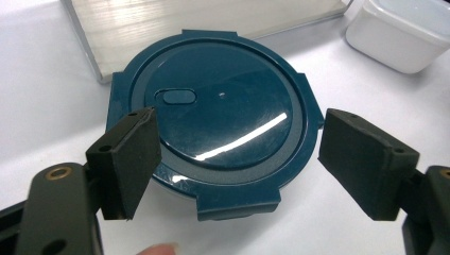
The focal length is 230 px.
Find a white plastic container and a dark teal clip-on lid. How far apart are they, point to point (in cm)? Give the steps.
White plastic container: at (399, 29), depth ≈ 28.9 cm
Dark teal clip-on lid: at (231, 98), depth ≈ 16.9 cm
Difference across the image ≈ 23.9 cm
Depth difference = 28.9 - 16.9 = 12.0 cm
Straight-line distance = √(difference across the image² + depth difference²) = √(23.9² + 12.0²) = 26.7 cm
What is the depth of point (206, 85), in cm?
17.1
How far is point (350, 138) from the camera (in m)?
0.090
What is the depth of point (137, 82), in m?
0.164
